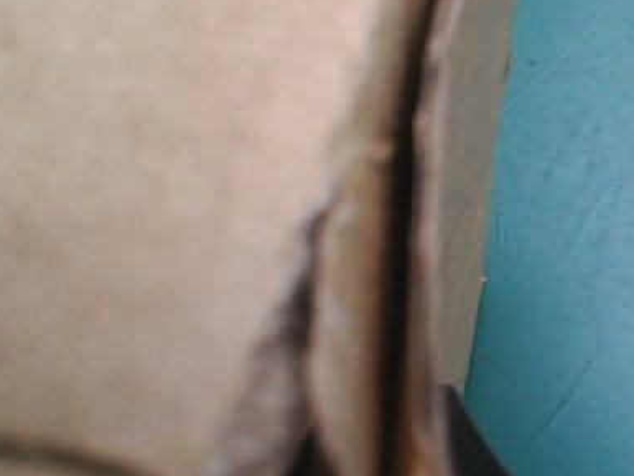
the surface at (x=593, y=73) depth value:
24.9 cm.
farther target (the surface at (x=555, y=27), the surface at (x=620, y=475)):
The surface at (x=555, y=27).
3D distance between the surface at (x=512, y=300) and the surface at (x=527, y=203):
3.1 cm.
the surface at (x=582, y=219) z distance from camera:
23.9 cm.
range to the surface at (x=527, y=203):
24.5 cm.
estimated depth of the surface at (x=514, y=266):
24.2 cm.
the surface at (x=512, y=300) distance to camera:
23.9 cm.
